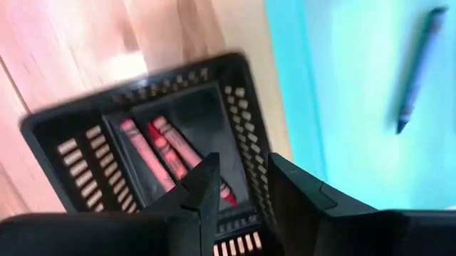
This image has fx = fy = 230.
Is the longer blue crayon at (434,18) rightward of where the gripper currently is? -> yes
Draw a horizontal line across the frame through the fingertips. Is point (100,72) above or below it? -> above
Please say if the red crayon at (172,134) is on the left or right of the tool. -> left
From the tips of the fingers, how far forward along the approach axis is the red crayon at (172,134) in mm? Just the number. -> 55
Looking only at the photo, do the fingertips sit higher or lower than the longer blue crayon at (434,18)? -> lower
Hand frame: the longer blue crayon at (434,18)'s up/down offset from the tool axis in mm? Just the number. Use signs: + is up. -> 70
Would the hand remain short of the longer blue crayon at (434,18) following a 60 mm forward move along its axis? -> yes
